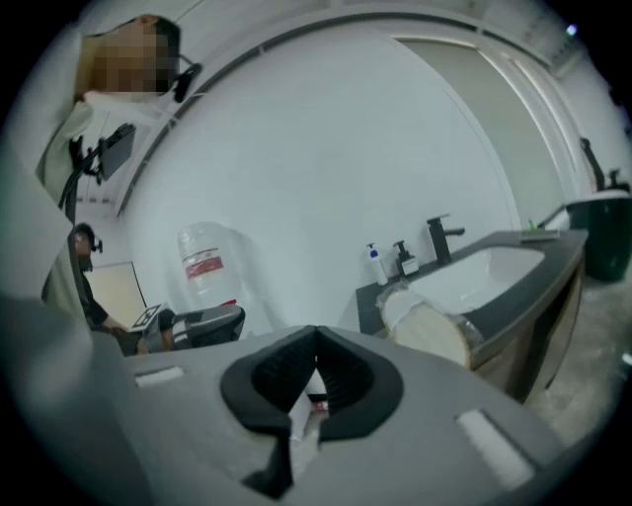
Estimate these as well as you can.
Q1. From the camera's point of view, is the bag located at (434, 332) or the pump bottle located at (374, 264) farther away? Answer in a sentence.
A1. Comparing the pump bottle located at (374, 264) with the bag located at (434, 332), the object at greater depth is the pump bottle.

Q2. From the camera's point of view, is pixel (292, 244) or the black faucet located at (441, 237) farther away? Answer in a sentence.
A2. Comparing the black faucet located at (441, 237) with pixel (292, 244), the object at greater depth is pixel (292, 244).

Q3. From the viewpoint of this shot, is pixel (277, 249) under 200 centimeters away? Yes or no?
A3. Yes.

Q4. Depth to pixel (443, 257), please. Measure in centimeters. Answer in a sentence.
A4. The estimated depth of pixel (443, 257) from the camera is 49 centimeters.

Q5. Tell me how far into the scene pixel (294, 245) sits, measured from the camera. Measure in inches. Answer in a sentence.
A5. The distance from the camera to pixel (294, 245) is 27 inches.

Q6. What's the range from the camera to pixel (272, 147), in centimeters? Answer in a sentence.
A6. Pixel (272, 147) sits 68 centimeters from the camera.

